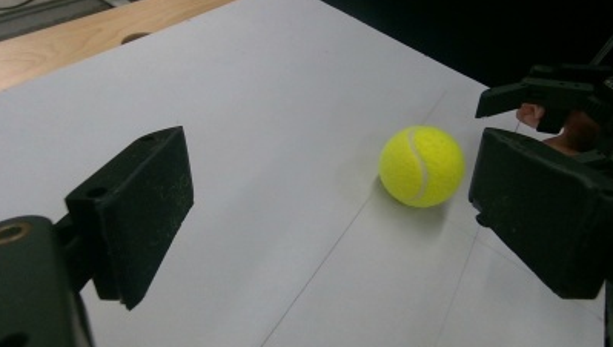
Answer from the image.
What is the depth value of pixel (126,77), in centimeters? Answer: It's 32.0 centimeters away.
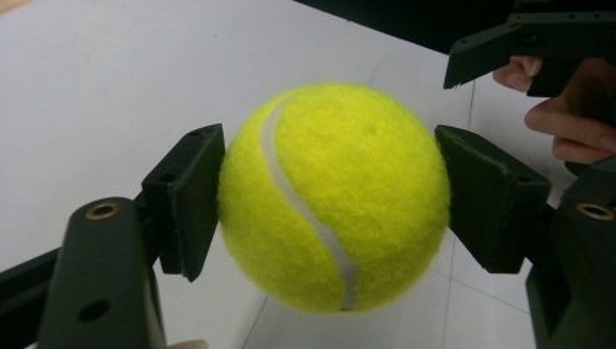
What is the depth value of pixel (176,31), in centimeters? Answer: It's 29.1 centimeters away.
